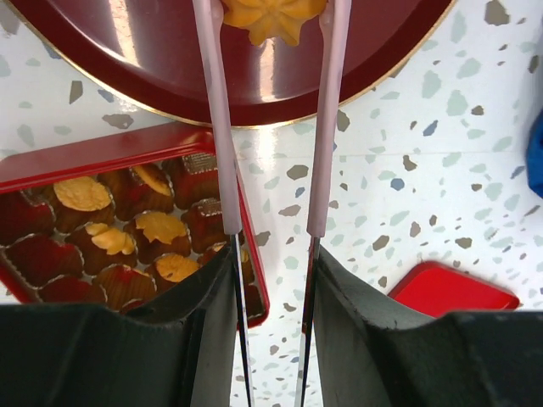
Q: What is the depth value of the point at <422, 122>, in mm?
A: 284
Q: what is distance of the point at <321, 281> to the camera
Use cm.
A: 11.3
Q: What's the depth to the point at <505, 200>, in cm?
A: 34.7
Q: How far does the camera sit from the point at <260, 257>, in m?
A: 0.340
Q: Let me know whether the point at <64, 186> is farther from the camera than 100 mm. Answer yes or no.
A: Yes
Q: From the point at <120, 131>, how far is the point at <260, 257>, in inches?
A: 6.8
